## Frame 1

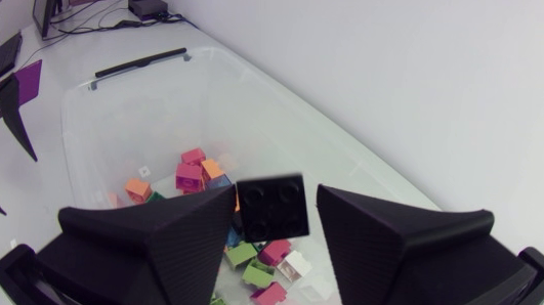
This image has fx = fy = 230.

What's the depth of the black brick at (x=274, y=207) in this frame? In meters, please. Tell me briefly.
Estimated at 0.123 m.

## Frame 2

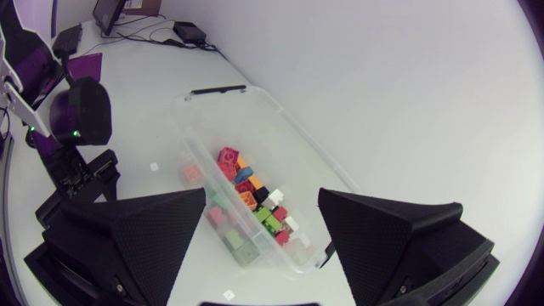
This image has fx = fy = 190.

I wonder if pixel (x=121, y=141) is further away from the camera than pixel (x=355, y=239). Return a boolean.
true

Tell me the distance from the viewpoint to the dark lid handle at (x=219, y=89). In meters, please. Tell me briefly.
Approximately 0.301 m.

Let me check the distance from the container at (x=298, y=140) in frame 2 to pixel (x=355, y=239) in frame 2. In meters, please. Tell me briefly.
Straight line: 0.260 m.

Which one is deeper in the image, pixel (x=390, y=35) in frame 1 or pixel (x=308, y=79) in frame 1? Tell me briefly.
Pixel (x=308, y=79) in frame 1, by depth.

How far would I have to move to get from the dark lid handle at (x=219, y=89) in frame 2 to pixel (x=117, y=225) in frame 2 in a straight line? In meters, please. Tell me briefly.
Just about 0.288 m.

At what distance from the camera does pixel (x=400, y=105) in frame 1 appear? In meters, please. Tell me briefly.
Looks like 0.392 m.

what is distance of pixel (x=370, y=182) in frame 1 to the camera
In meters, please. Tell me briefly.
Looks like 0.168 m.

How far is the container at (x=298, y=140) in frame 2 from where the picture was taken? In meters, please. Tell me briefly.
Somewhere near 0.320 m.

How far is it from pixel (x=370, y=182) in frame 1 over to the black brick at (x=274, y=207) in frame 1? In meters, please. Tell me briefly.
0.087 m or so.

